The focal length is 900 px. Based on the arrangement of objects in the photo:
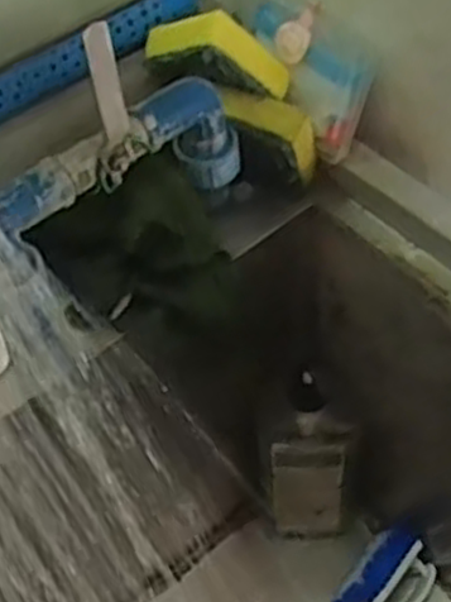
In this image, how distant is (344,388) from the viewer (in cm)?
81.6

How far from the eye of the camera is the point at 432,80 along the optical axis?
61.0cm

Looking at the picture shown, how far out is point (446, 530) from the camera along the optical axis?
2.859 feet

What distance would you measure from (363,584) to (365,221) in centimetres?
36.8

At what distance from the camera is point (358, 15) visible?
0.628 m

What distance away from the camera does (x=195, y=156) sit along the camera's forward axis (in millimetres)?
627

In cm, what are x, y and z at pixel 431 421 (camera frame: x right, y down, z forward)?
(17.1, 10.0, 73.7)

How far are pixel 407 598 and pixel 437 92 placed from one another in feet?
1.645

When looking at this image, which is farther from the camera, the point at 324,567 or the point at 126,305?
the point at 324,567

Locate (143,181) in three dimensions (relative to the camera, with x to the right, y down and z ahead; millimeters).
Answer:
(-53, -76, 596)

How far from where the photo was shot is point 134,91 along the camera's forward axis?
674 millimetres

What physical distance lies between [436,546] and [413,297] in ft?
1.185

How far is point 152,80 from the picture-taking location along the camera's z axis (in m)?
0.672

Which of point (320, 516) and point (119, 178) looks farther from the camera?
point (320, 516)

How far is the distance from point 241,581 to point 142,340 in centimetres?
53.6

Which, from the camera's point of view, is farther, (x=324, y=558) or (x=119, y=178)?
(x=324, y=558)

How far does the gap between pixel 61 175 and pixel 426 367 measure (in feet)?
1.019

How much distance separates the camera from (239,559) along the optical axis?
1060 millimetres

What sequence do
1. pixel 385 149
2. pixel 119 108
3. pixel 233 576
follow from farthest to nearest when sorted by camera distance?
pixel 233 576
pixel 385 149
pixel 119 108

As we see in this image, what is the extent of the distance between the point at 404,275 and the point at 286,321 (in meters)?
0.172

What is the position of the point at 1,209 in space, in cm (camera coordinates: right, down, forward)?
(-12.8, -5.2, 53.3)

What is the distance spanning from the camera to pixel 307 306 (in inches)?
29.96

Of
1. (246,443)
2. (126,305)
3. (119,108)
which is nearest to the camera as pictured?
(119,108)
